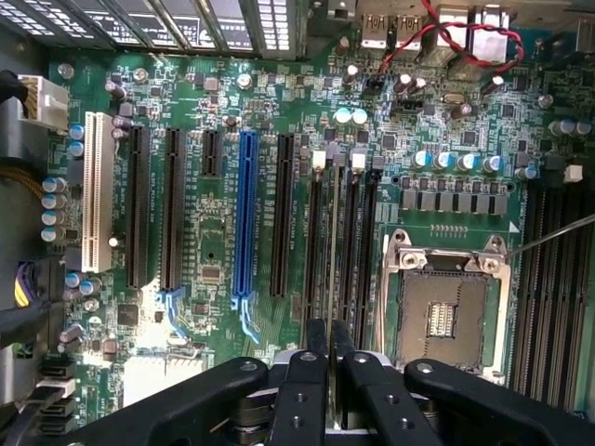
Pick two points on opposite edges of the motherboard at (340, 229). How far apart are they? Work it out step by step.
Real size ~ 26.8 cm
Opposite edges: (46, 238), (524, 225)
Size in pixels = sqrt((524 - 46)**2 + (238 - 225)**2) = 478 px
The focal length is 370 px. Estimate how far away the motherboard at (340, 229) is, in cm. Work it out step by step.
Distance from the camera = focal length * real size / size in pixels = 370 * 26.8 / 478 = 20.7 cm
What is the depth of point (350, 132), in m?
0.20
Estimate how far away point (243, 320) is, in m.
0.20
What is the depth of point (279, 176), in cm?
19.9
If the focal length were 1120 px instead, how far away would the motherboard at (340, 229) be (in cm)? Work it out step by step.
Distance from the camera = focal length * real size / size in pixels = 1120 * 26.8 / 478 = 62.8 cm
